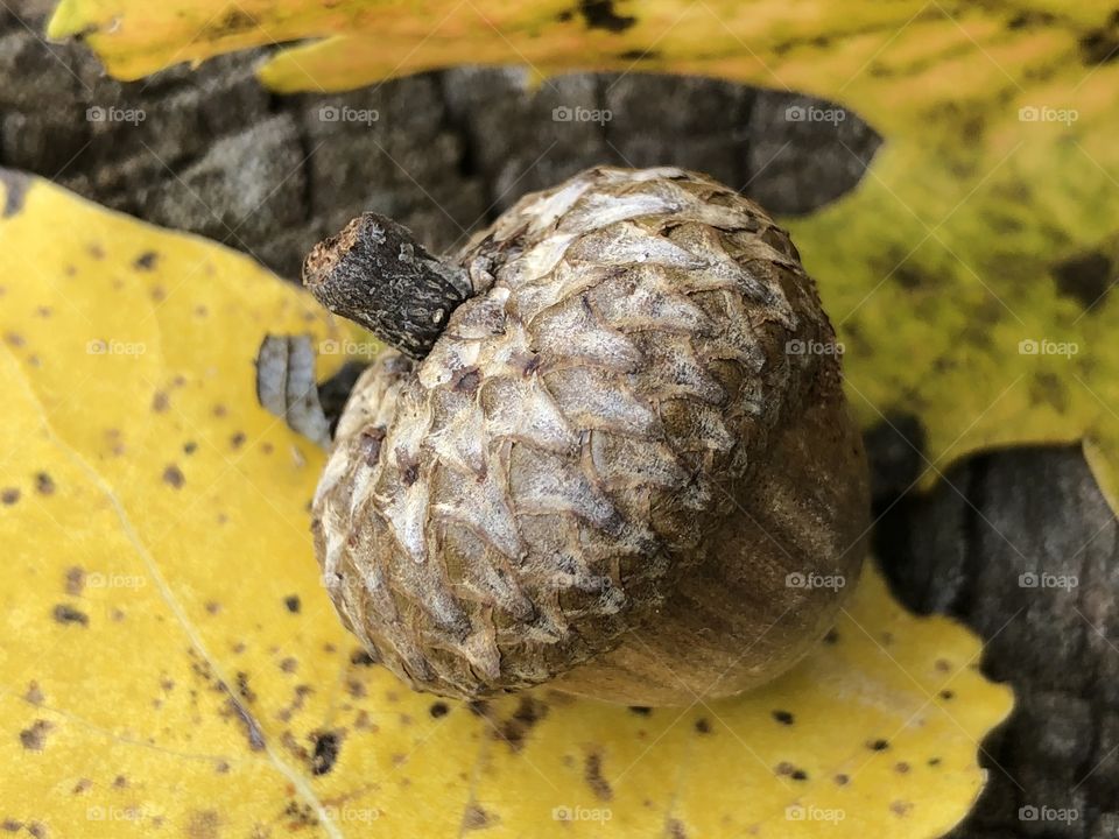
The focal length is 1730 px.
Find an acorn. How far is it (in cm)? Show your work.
Location: (592, 446)
Edges: (336, 442), (863, 451)
Size in pixels = sqrt((863 - 336)^2 + (451 - 442)^2) = 527 px
Physical size ≈ 2.0 cm
Distance = focal length * physical size / size in pixels = 1730 * 2.0 / 527 = 6.6 cm
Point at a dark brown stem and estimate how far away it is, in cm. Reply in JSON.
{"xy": [386, 283], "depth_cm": 6.6}
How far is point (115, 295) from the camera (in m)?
0.081
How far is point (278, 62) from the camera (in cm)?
8.4
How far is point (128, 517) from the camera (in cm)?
7.9
